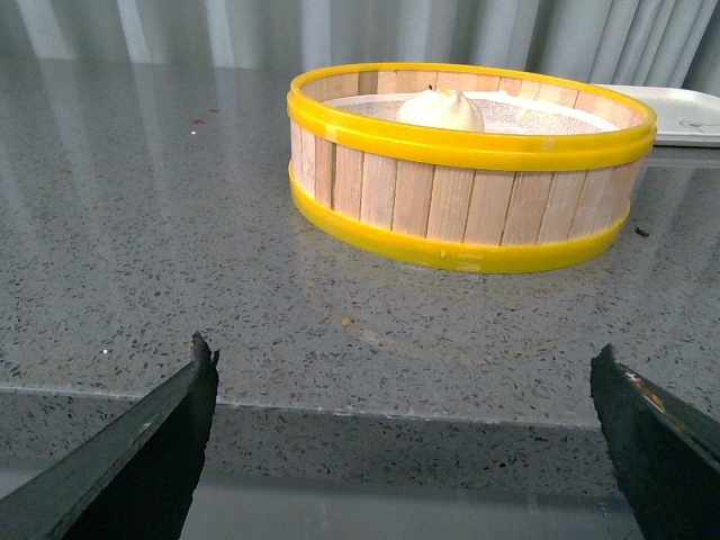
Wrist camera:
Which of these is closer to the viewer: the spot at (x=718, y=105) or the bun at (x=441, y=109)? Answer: bun at (x=441, y=109)
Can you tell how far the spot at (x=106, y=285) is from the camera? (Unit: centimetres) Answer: 20
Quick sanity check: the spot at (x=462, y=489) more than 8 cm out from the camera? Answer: yes
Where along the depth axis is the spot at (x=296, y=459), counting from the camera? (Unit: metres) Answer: 0.16
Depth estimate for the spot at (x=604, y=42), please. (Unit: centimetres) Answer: 68
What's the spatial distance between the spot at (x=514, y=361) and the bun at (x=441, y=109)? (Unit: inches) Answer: 7
